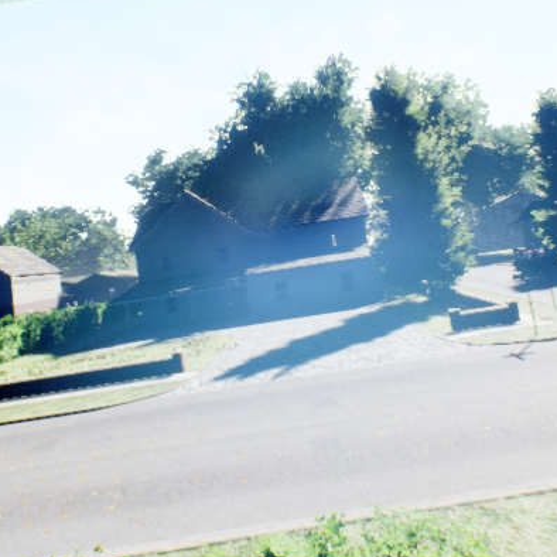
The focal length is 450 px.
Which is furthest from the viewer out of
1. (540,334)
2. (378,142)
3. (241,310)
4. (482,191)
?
(482,191)

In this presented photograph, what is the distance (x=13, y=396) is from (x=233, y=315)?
2046 centimetres

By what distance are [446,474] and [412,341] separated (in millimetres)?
10945

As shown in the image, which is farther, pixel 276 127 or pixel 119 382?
pixel 276 127

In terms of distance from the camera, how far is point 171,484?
10.3 m

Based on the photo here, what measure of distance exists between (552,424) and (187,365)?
16108mm

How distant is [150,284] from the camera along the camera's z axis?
39343 millimetres

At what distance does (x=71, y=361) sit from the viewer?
1154 inches

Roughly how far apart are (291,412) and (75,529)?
572 cm

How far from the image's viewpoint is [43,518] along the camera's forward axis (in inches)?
390

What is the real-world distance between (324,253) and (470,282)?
1238 centimetres

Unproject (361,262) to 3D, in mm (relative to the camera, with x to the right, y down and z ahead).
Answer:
(6403, -1403, 34363)

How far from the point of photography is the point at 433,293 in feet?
96.4

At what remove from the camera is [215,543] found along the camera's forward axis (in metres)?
7.69

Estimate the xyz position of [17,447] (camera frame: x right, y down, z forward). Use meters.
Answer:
(-7.41, 4.68, 14.56)

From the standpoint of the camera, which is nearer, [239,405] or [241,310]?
[239,405]

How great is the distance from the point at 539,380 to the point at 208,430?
8.91 metres

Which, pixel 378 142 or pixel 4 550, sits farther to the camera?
pixel 378 142

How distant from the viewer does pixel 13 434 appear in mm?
15990

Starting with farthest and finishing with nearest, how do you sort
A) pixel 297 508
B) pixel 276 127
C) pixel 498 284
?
pixel 276 127
pixel 498 284
pixel 297 508

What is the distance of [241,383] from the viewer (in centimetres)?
1713

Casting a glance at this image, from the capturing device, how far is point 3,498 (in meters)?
11.2

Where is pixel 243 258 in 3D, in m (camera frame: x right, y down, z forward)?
(-2.91, -2.04, 40.13)
